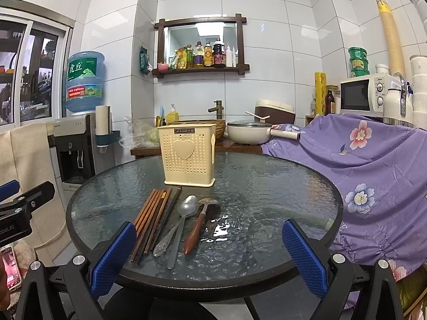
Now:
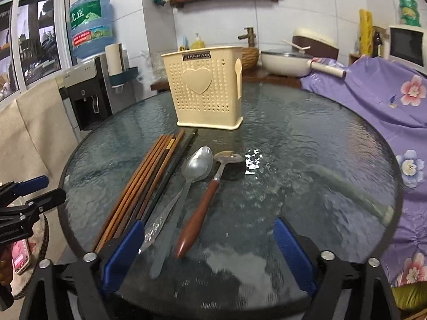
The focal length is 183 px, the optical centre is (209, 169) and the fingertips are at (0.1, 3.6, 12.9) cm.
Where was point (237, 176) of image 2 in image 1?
[214, 217]
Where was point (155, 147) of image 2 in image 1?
[151, 197]
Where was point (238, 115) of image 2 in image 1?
[212, 176]
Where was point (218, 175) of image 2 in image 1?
[204, 211]
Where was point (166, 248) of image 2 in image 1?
[175, 253]
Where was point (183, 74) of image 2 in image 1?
[173, 143]
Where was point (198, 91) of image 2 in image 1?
[184, 157]
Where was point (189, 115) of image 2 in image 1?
[175, 175]
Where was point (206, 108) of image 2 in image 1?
[189, 170]
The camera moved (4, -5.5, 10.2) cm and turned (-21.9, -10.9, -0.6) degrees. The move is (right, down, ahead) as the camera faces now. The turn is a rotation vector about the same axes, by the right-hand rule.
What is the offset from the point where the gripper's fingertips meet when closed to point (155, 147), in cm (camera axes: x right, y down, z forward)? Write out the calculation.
Same point in image 1: (151, 197)
Lens distortion: small
Corrected for the turn = (151, 197) rotated by (21.9, 10.9, 0.6) degrees = (187, 126)
Disparity in x = 187 − 155 = 32 px
Pixels from centre = 187 − 209 = -22 px
Depth = (focal length × move right − pixels from centre × move ahead) ÷ disparity = (183 × 4 − (-22) × 10.2) ÷ 32 = (732 − (-224.4)) ÷ 32 = 956.4 ÷ 32 = 29.9 cm
Right of the camera ≈ -9.3 cm
Down from the camera ≈ -3.7 cm
From the fingertips = (right, down, depth) − fingertips = (-9.3, -3.7, 29.9) − (0.1, 3.6, 12.9) = (-9.4, -7.3, 17.0) cm
If I closed now, would that point be between the fingertips? no
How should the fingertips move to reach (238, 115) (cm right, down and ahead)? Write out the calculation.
Same point in image 1: (212, 176)
Lens distortion: too large to triangulate
Depth by eye ≈ 34.1 cm
Right of the camera ≈ 5.6 cm
Down from the camera ≈ -10.5 cm
From the fingertips = (right, down, depth) − fingertips = (5.6, -10.5, 34.1) − (0.1, 3.6, 12.9) = (5.5, -14.1, 21.2) cm
If I closed now, would that point be between the fingertips? no
